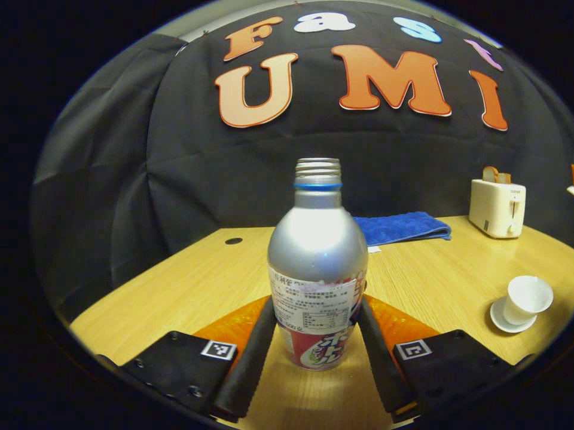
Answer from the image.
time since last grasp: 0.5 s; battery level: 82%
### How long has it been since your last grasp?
0.5 seconds.

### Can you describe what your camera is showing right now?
A silver metal bottle stands between my gripper's fingers on a wooden table, with a blue cloth, a toaster and a white cup nearby and colorful letters on a dark backdrop.

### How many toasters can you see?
I can see one toaster.

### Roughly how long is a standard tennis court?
A standard tennis court is about 24 meters long.

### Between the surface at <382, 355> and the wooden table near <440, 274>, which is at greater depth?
the wooden table near <440, 274>

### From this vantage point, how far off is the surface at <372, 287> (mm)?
~210 mm

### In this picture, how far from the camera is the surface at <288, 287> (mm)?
~86 mm

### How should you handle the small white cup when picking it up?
Gently, keeping it upright.

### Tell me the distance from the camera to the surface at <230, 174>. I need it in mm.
~483 mm

